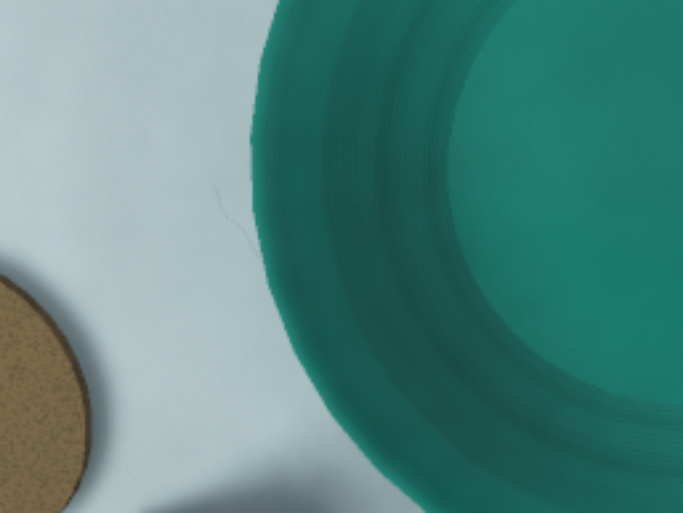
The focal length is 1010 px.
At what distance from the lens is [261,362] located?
0.279 m

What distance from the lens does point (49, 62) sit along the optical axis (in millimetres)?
276

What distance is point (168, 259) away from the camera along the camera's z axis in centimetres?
27.9

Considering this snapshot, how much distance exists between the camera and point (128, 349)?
0.288m

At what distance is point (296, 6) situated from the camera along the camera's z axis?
0.761 ft

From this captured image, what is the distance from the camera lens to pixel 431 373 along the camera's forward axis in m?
0.253

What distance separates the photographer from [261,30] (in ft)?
0.853
